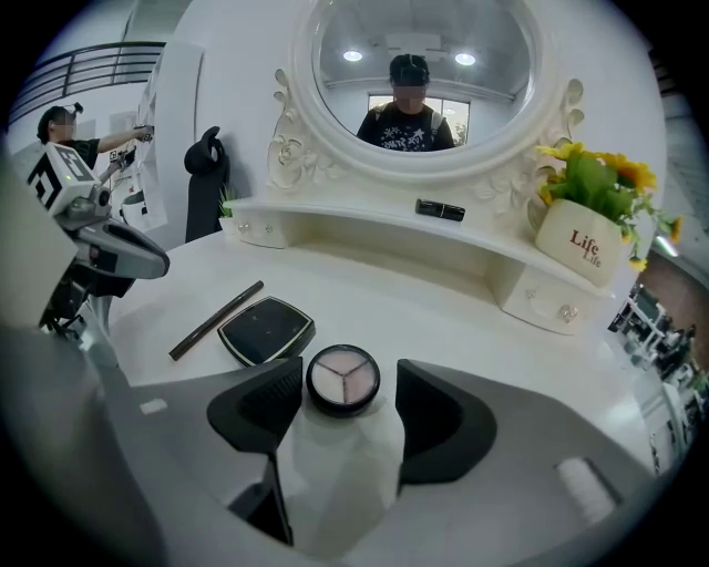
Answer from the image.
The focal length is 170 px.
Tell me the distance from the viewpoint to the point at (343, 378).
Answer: about 3.9 inches
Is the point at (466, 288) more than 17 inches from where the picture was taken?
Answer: no
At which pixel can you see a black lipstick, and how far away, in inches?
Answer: (440, 208), 8.5 inches
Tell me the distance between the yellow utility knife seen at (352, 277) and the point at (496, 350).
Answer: No yellow utility knife in view, so I can't say.
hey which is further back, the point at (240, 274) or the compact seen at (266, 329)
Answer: the point at (240, 274)
